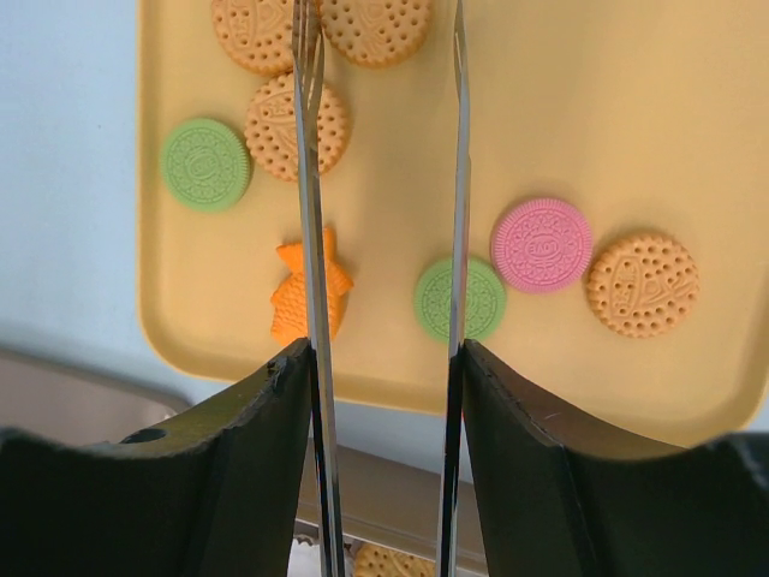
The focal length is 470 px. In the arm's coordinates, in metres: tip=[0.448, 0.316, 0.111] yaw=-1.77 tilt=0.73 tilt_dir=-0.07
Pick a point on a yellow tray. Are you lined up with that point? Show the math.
Yellow tray: at (577, 120)
Where the gripper would land if lowered straight down: (407, 297)
Offset right in the image ~ 0.076 m
Offset up in the image ~ 0.082 m
Image right, in the arm's axes = (cos(yaw), sin(yaw)) = (cos(-1.77), sin(-1.77)) = (-0.198, -0.980)
Image up, in the arm's axes = (-sin(yaw), cos(yaw)) = (0.980, -0.198)
Move = offset right * image right + offset up * image up = 0.076 * (-0.198, -0.980) + 0.082 * (0.980, -0.198) = (0.065, -0.091) m
New position = tip + move = (0.448, 0.316) + (0.065, -0.091) = (0.513, 0.225) m
Length of the move = sqrt(0.065**2 + (-0.091)**2) = 0.112 m
Lined up (within 0.02 m)? 0.112 >= 0.02, so no
